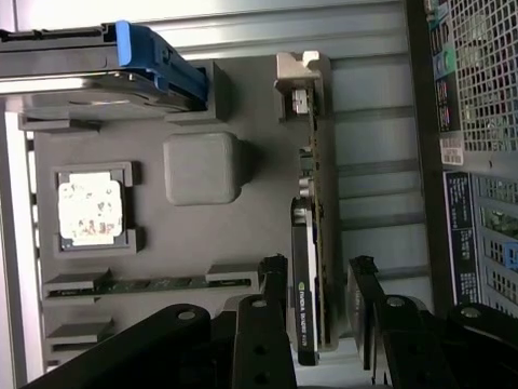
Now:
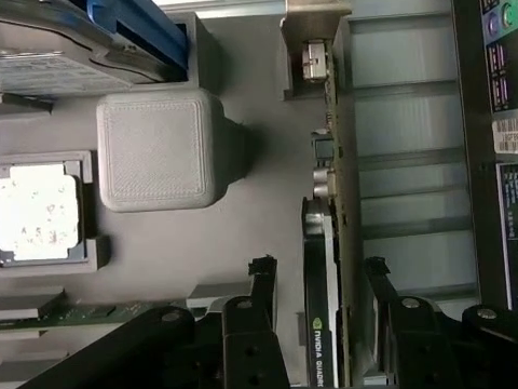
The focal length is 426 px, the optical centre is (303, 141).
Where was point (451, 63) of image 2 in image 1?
[410, 92]
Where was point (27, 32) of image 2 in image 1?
[115, 94]
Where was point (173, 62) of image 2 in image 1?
[197, 97]
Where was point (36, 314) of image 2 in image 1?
[91, 286]
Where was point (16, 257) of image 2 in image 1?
[74, 243]
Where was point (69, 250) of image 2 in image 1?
[115, 237]
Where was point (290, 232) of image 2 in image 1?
[282, 223]
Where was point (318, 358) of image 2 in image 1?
[302, 311]
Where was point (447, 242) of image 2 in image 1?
[406, 233]
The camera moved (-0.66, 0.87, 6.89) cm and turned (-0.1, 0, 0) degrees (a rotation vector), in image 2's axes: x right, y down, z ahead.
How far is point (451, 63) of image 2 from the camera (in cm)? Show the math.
Match in image 1: (410, 92)
Lens distortion: small
Without the rotation = (410, 92) rotated by (0.1, 0, 0) degrees = (410, 91)
Parallax in x = 410 − 451 = -41 px
Pixels from centre = 410 − 303 = 107 px
Depth = (focal length × move right − pixels from centre × move ahead) / parallax = (426 × (-0.66) − 107 × 6.89) / (-41) = (-281.16 − 737.23) / (-41) = -1018.39 / (-41) = 24.8 cm
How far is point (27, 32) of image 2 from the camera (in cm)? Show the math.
Match in image 1: (115, 94)
Lens distortion: small
Without the rotation = (115, 94) rotated by (0.1, 0, 0) degrees = (115, 93)
Parallax in x = 115 − 27 = 88 px
Pixels from centre = 115 − 303 = -188 px
Depth = (focal length × move right − pixels from centre × move ahead) / parallax = (426 × (-0.66) − (-188) × 6.89) / 88 = (-281.16 − (-1295.32)) / 88 = 1014.16 / 88 = 11.5 cm
